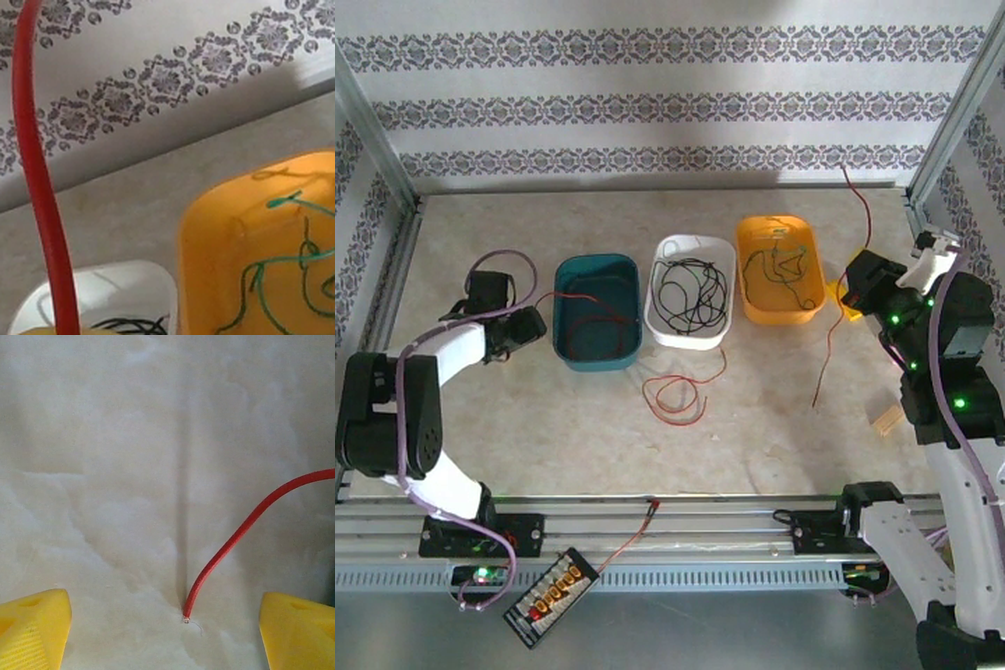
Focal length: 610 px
The scene depth at point 297,311 is 50 cm.
From where the picture was taken, point 272,142 is about 64 cm away.
Along the camera's viewing axis, point 153,315 is 55 cm out.
Of point 289,275 and point 237,0, the one nearer the lens is point 289,275.
Seen from the camera, point 300,243 lies at a depth of 54 cm.
